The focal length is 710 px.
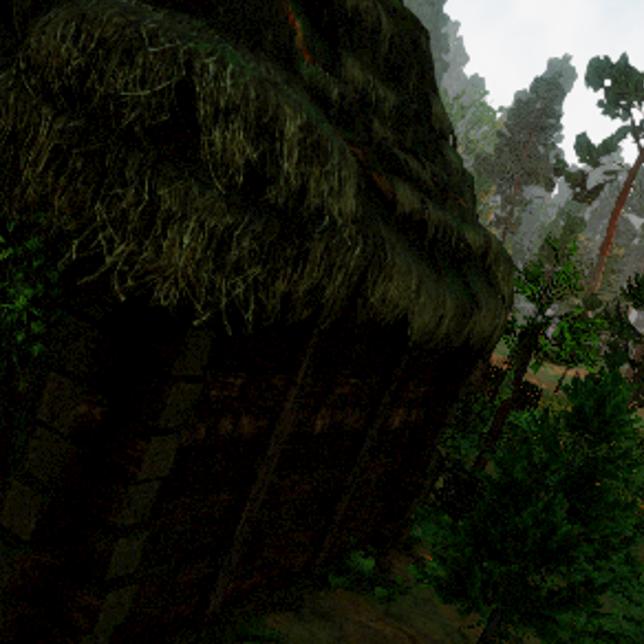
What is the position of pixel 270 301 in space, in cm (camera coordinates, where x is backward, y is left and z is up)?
(-475, 29, 11)

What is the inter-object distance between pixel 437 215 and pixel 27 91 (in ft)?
12.1

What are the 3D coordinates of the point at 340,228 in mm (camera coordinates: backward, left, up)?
(-4826, -165, 591)

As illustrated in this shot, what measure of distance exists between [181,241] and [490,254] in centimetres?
503

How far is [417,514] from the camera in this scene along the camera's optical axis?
12.1 m

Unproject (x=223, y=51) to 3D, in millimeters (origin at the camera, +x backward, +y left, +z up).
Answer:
(-4631, 517, 1561)

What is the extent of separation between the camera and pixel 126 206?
4.32 m

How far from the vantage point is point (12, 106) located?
4540mm

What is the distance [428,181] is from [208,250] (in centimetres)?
343

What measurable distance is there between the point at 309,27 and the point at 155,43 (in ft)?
5.87

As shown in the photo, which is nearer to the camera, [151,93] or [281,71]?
[151,93]

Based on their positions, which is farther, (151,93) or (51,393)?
(51,393)

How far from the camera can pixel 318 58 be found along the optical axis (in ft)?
19.6

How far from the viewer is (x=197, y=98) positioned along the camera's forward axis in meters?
4.38

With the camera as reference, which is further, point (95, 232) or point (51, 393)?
point (51, 393)

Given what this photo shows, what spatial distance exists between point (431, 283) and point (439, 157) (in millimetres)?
2561

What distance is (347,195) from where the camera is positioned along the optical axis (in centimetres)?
503

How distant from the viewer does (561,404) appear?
32560mm

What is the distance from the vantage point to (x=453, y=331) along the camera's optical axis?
737 cm

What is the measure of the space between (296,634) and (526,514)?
303 cm

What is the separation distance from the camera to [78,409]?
4.60 metres
